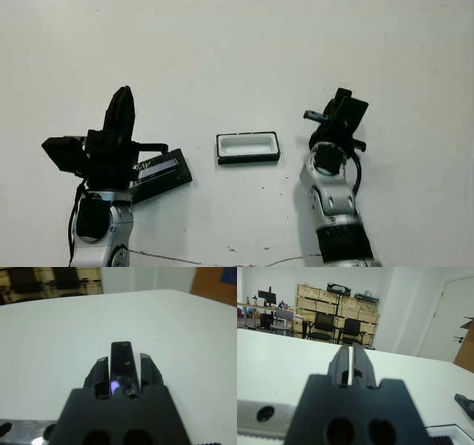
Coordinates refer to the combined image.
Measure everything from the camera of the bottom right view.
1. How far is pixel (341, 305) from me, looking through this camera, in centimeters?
287.6 centimeters
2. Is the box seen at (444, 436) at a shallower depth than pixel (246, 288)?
Yes
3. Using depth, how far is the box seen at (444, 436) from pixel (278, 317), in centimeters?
280.2 centimeters
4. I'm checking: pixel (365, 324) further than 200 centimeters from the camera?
Yes
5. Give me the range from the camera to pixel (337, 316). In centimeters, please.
290.5 centimeters
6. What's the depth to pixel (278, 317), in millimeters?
2243 millimeters
